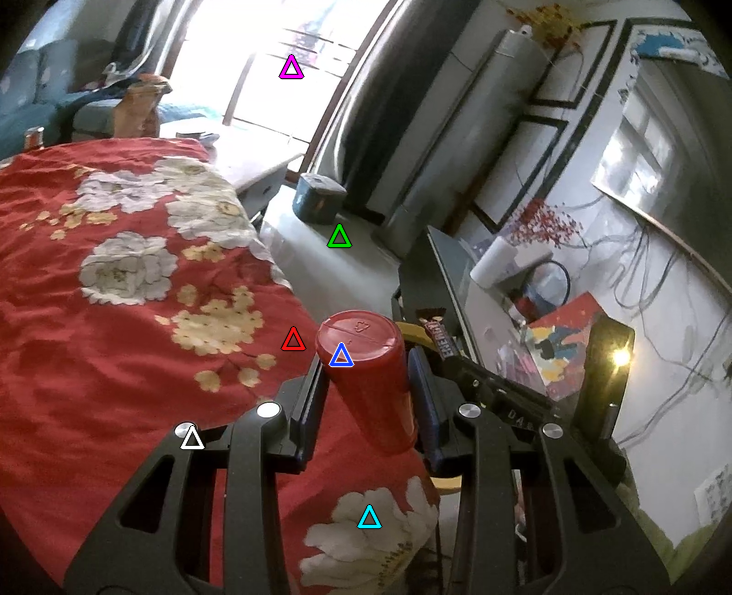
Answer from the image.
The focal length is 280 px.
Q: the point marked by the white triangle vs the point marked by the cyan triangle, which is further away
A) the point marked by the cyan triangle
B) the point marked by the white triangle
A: A) the point marked by the cyan triangle
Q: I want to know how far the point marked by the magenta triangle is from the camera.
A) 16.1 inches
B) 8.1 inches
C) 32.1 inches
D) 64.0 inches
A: D) 64.0 inches
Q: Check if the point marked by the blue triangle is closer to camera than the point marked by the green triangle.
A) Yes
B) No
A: A) Yes
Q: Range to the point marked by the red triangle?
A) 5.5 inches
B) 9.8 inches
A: B) 9.8 inches
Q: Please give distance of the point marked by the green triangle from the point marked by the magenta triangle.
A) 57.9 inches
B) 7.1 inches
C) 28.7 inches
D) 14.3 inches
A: A) 57.9 inches
